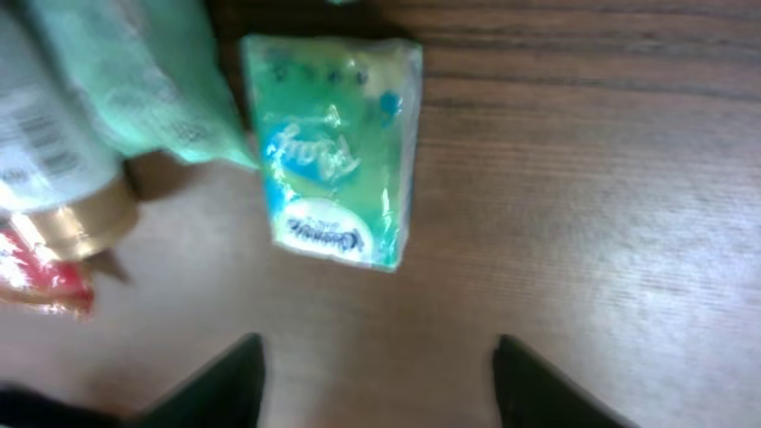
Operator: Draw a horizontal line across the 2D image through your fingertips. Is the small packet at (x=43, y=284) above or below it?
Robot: In the 2D image, the small packet at (x=43, y=284) is above the fingertips.
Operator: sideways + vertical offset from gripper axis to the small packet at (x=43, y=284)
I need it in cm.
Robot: Go 19.4 centimeters to the left and 5.9 centimeters down.
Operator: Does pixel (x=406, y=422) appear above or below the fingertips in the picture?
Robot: In the picture, pixel (x=406, y=422) is below the fingertips.
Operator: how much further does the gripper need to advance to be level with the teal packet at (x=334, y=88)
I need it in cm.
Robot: Close to 4.3 centimeters.
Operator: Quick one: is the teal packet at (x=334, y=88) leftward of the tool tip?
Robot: yes
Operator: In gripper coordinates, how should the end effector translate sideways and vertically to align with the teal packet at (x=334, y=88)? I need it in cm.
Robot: The sideways and vertical offset from the gripper's axis to the teal packet at (x=334, y=88) is 1.2 centimeters to the left and 5.8 centimeters up.
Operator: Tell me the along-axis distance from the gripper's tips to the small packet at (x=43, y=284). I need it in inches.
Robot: It's 4.4 inches.
